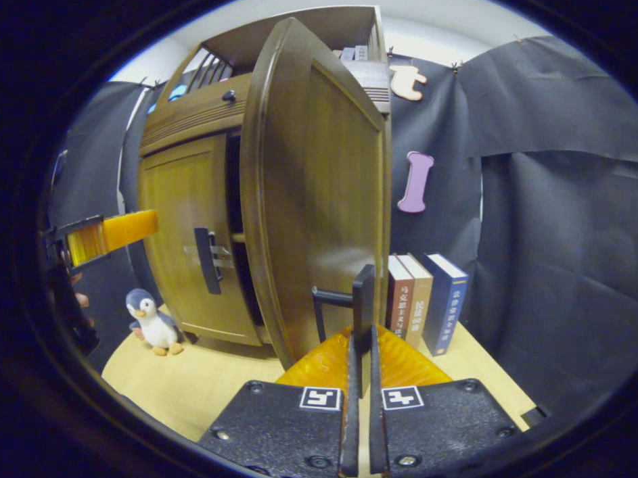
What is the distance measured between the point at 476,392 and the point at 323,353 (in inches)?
3.13

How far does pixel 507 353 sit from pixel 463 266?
1.877 ft

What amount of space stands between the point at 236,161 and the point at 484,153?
93.1cm

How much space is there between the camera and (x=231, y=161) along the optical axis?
34.2 centimetres

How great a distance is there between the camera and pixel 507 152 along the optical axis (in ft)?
1.64

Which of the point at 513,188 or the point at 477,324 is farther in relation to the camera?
the point at 477,324

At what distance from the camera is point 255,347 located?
1.745 ft

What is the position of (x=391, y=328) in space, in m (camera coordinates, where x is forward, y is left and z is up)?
(0.421, -0.153, -0.226)

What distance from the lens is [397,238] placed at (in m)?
0.98

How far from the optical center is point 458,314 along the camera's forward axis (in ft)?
1.25

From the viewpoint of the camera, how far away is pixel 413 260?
48.2 centimetres

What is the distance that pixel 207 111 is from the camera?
305 mm

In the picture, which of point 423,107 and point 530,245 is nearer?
point 530,245

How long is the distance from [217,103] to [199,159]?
0.419ft

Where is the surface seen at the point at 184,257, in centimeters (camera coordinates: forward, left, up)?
(38.8, 28.5, -4.0)

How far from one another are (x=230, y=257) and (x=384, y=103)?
1.295 feet

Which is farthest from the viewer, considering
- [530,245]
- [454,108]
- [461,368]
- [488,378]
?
[454,108]

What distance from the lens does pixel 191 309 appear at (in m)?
0.43

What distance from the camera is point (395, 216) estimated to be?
0.95 meters

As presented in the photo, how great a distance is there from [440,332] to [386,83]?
0.59 m

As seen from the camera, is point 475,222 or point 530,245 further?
point 475,222

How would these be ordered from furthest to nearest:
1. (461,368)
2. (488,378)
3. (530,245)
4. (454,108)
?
(454,108) > (530,245) > (461,368) > (488,378)

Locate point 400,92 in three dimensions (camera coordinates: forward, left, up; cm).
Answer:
(77.2, -34.5, 81.9)
